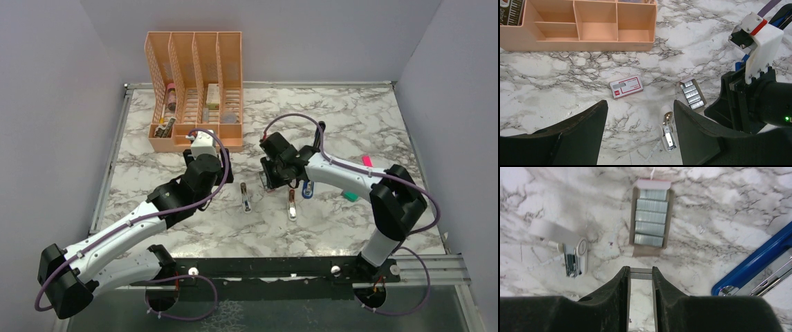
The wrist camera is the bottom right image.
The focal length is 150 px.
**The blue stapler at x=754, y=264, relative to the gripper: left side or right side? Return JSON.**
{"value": "right"}

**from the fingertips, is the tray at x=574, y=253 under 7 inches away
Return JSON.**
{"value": true}

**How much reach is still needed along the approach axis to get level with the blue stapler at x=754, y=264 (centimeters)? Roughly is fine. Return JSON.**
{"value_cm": 2}

